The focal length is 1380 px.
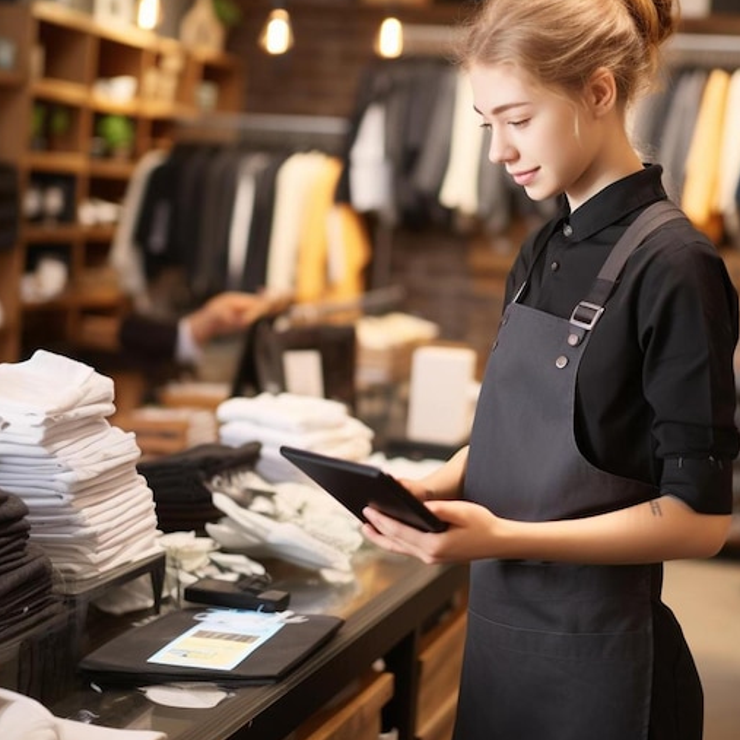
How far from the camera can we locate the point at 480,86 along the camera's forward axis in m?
1.77

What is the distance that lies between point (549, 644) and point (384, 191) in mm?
5612

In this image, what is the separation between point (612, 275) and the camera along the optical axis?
172 cm

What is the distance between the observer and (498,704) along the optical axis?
1.88 metres

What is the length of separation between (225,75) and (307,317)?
4.82m

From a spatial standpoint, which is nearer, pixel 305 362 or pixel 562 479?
pixel 562 479

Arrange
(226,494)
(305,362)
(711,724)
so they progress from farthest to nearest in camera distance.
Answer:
(711,724) > (305,362) > (226,494)

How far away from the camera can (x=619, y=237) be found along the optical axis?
1776 millimetres

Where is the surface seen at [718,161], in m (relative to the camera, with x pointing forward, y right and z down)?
(6.78, 1.73, -1.03)

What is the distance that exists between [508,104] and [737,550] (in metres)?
5.83

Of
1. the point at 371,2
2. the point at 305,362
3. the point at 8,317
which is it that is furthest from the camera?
the point at 371,2

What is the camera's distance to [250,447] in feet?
8.96

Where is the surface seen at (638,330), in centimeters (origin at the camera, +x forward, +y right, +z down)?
(168, 33, -5)

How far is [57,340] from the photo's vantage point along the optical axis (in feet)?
24.2

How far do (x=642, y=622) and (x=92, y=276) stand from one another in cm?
610

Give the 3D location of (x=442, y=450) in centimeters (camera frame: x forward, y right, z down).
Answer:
(380, 20, 22)

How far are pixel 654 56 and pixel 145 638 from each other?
1.08m

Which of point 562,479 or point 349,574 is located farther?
point 349,574

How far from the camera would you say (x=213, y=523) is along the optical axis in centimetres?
257

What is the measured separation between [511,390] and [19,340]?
5.35 m

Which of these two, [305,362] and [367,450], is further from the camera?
[305,362]

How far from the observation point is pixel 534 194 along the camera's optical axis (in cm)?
178

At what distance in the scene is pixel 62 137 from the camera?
714 centimetres
